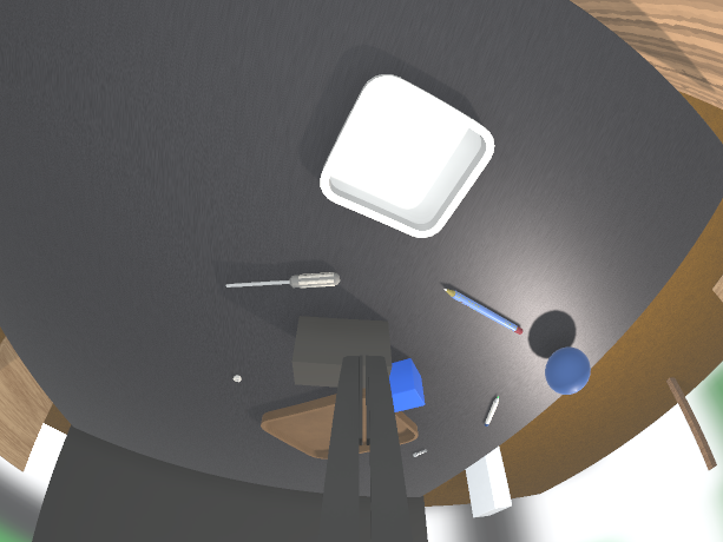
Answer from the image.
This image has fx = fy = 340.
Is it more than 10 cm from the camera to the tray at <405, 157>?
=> yes
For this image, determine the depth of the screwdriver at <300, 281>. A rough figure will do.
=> 32 cm
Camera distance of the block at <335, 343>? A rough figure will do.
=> 34 cm
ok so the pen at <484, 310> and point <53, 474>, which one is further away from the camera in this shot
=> point <53, 474>
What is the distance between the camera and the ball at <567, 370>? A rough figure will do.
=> 37 cm
